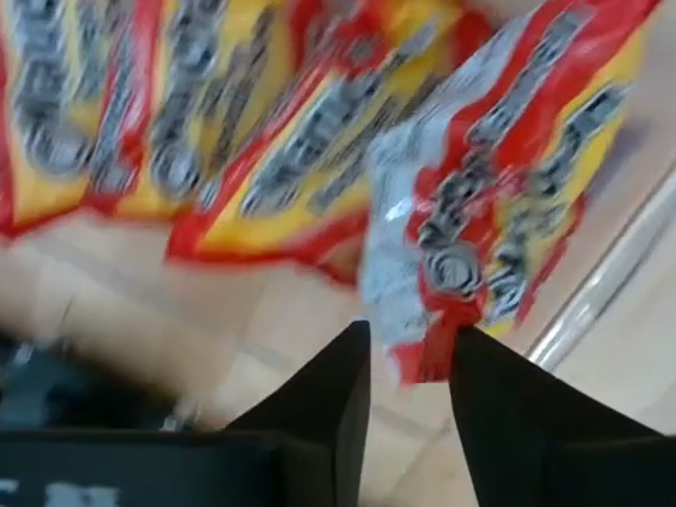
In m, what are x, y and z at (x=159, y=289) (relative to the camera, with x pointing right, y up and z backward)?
(-0.113, -0.023, -0.296)

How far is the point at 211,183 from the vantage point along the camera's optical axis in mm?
171

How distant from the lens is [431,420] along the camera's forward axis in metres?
0.293

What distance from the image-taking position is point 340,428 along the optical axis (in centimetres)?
6.0

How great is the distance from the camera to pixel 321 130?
0.155 m

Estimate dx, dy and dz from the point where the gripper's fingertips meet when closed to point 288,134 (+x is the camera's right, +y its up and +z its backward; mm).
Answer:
(-33, 60, -47)

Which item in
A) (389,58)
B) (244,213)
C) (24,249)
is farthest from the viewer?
(24,249)

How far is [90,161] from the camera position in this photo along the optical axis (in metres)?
0.177

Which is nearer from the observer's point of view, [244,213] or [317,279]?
[244,213]

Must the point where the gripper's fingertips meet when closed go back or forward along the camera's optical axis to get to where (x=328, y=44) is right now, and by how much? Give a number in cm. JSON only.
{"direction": "forward", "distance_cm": 4.4}

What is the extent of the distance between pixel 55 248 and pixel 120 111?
7.02 inches

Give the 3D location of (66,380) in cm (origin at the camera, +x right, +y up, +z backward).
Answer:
(-18.4, -8.7, -31.7)

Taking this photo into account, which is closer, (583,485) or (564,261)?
(583,485)

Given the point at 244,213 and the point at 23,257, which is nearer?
the point at 244,213

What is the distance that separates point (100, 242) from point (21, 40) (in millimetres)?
150

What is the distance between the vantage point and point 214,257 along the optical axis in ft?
0.601

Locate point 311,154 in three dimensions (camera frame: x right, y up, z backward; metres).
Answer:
(-0.009, 0.034, -0.160)

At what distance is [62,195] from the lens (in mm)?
178

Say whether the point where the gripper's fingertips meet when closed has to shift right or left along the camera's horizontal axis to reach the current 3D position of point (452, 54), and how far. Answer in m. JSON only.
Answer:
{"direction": "right", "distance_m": 0.021}

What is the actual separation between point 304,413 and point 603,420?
0.133 feet

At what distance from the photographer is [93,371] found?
1.060ft

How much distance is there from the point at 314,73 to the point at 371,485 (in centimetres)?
28.7

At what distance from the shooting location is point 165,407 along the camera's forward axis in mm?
317

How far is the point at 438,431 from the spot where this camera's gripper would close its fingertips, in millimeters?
217

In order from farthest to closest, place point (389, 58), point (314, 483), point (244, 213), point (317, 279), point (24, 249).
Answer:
point (24, 249)
point (317, 279)
point (244, 213)
point (389, 58)
point (314, 483)

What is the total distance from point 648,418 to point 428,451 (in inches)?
5.40

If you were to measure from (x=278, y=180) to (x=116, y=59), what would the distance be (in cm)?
6.9
